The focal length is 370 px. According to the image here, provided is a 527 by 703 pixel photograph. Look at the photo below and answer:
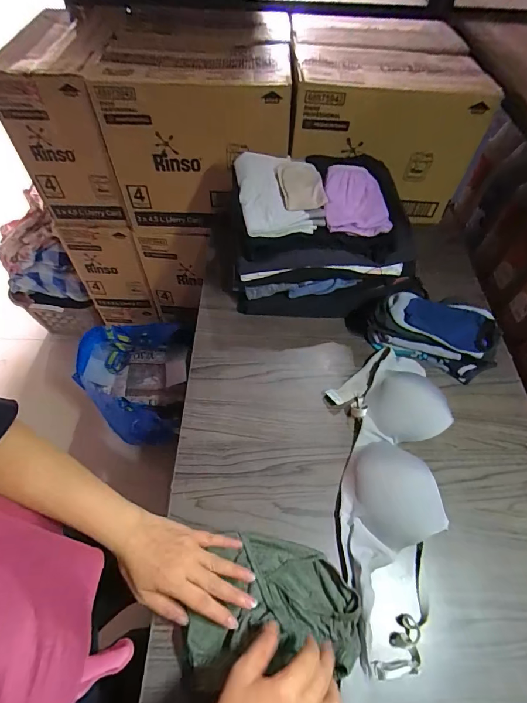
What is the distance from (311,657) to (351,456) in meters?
0.261

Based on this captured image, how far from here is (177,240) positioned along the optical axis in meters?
0.970

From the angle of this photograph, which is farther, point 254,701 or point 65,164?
point 65,164

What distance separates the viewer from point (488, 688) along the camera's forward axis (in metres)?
0.429

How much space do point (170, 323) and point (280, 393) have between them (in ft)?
2.337

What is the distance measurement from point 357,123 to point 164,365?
2.746 ft

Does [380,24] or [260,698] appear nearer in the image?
[260,698]

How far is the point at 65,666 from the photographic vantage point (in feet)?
0.899

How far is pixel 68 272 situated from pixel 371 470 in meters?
1.281

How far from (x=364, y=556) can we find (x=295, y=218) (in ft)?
1.717

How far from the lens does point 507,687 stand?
16.90 inches

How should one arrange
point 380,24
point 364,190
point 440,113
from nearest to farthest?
point 364,190 → point 440,113 → point 380,24

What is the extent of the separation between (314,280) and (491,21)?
89.8 centimetres

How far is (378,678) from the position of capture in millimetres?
425

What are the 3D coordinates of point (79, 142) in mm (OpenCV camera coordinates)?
(-397, -451, 789)

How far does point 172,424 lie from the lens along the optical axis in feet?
3.571

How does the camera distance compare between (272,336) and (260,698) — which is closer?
(260,698)

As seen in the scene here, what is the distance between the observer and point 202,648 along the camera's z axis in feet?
1.355

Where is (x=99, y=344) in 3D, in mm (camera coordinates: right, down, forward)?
(-517, -21, 1158)

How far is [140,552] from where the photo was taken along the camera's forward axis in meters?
0.419

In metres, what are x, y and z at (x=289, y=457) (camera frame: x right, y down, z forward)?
(0.041, 0.165, 0.573)

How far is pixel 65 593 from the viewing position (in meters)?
0.296

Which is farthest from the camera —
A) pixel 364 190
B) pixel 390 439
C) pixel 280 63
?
pixel 280 63
